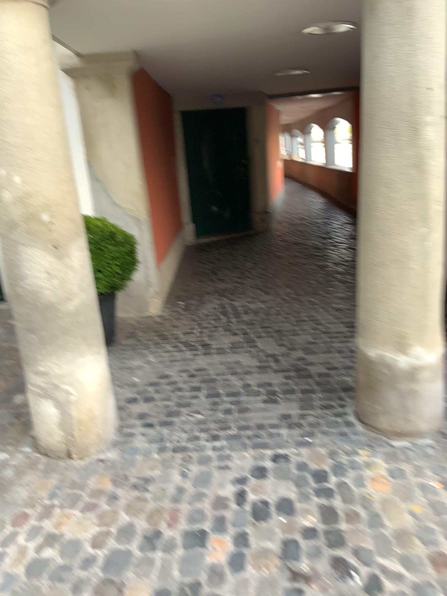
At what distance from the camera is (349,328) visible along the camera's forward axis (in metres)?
3.85

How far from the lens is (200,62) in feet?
14.3

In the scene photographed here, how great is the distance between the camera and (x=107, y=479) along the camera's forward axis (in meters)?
2.32

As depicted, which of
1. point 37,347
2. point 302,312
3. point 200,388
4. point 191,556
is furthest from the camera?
point 302,312

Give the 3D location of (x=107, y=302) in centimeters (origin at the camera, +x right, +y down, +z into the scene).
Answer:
(-86, 5, 366)

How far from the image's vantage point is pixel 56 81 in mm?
2141

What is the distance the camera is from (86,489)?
89.2 inches

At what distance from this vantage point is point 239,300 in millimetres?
4664

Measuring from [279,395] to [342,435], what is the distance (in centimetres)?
51

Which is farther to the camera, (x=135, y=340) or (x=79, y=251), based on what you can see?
(x=135, y=340)

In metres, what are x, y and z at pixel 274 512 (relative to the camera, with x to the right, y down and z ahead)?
(0.21, 0.89, 2.04)

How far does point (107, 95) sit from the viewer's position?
398 cm

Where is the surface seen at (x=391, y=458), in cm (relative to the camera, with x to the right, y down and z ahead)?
(77, 75, 230)

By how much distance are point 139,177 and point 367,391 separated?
105 inches

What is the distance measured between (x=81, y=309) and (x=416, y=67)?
1.80 meters

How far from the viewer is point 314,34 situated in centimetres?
372

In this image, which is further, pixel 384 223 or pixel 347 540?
pixel 384 223

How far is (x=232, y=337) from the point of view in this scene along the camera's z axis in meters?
3.83

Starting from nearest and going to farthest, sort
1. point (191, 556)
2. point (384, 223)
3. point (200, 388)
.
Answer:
point (191, 556) → point (384, 223) → point (200, 388)

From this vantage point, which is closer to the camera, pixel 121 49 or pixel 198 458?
pixel 198 458

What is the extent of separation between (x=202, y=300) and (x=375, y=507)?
9.71ft

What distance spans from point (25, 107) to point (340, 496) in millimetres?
2100

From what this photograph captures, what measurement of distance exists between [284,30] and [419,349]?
2486 mm
